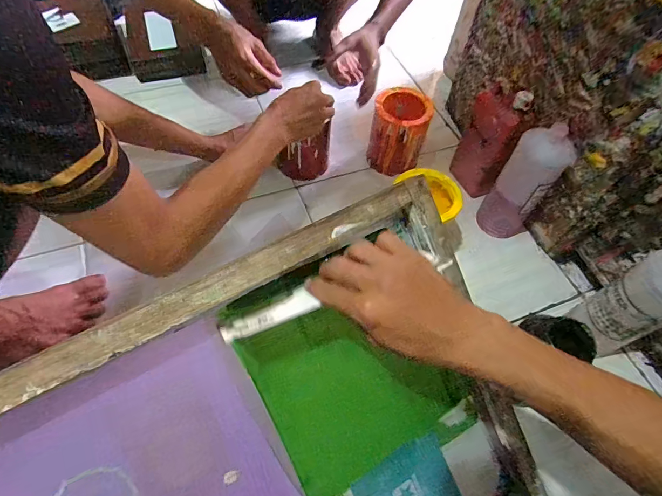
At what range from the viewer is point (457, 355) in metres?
0.301

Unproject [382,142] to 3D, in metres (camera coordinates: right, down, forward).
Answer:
(0.098, -0.202, 0.741)

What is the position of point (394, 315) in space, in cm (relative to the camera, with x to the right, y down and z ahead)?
(4.9, 5.3, 30.3)

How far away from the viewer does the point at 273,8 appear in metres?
0.864

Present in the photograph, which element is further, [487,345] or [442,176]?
[442,176]

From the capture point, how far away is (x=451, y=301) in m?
0.308

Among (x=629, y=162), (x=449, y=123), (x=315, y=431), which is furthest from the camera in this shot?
(x=449, y=123)

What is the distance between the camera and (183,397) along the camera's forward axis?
0.386m

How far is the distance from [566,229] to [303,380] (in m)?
0.533

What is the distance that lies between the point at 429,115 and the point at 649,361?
0.535m

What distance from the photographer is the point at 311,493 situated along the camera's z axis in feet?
1.365

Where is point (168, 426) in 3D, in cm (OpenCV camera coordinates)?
(-15.9, 17.4, 38.0)

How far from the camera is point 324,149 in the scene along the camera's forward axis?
0.750 m

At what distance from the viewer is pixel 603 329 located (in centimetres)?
56.4

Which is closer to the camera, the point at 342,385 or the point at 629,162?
the point at 342,385

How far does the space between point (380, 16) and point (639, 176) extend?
0.518 m

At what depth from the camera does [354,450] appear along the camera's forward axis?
17.50 inches

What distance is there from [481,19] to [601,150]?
340 mm

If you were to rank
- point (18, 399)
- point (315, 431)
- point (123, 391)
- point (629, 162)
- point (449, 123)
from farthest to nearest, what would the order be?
point (449, 123), point (629, 162), point (315, 431), point (123, 391), point (18, 399)

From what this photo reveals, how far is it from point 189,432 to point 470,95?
0.777 meters

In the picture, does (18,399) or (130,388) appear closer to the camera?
(18,399)

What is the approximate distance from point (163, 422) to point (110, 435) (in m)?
0.045

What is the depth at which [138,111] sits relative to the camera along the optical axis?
2.210 ft
